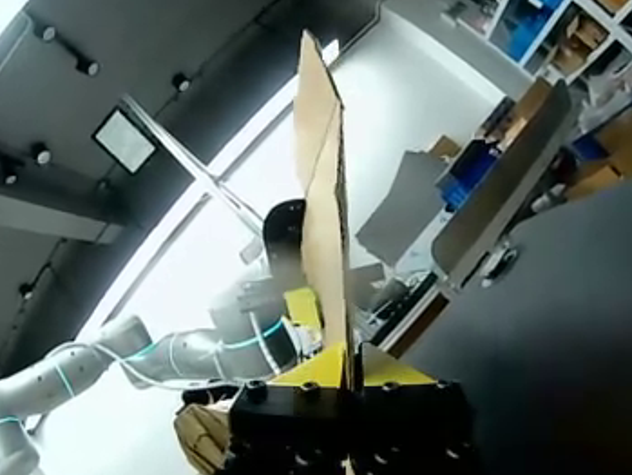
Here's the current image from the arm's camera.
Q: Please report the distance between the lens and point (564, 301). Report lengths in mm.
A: Depth: 342 millimetres.
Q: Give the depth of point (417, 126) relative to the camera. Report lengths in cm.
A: Roughly 339.5 centimetres.
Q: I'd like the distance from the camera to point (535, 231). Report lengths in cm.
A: 59.2 centimetres, roughly.
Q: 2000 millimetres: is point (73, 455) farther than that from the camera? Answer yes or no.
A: yes
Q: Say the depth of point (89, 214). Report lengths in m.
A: Depth: 3.131 metres.
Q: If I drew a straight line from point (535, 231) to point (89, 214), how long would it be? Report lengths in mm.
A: Approximately 3581 millimetres.
